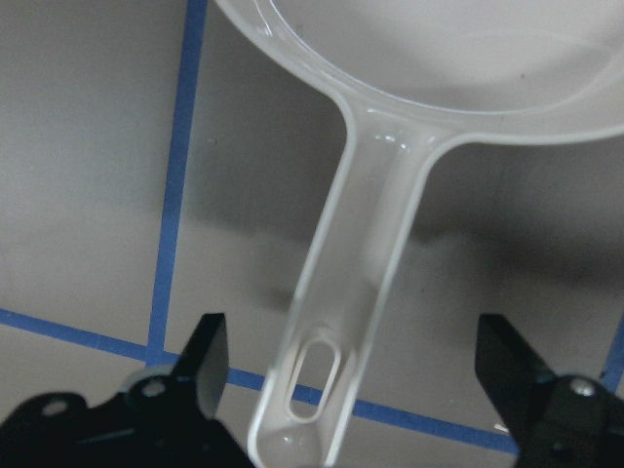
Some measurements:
Please tell me the depth of pixel (x=574, y=24) as seen from the camera.
1: 131 millimeters
2: 199 millimeters
3: 303 millimeters
4: 86 millimeters
2
Need depth of pixel (x=378, y=441) from the camera.
1: 477 millimeters
2: 236 millimeters
3: 116 millimeters
4: 964 millimeters
2
What distance is pixel (x=526, y=419) from the camera at?
1: 171 millimeters
2: 113 millimeters
2
I need to know if pixel (x=321, y=277) is closer than 350 millimeters to the camera.
1: Yes
2: No
1
Guess how far pixel (x=229, y=443) is from the lens.
1: 62 millimeters
2: 89 millimeters
2
Distance from camera to pixel (x=568, y=414): does it exceed 200 millimeters?
1: No
2: Yes
1
Work out how far pixel (x=235, y=341) is from the camera's viewpoint.
1: 126 millimeters
2: 67 millimeters
3: 35 millimeters
4: 240 millimeters
4
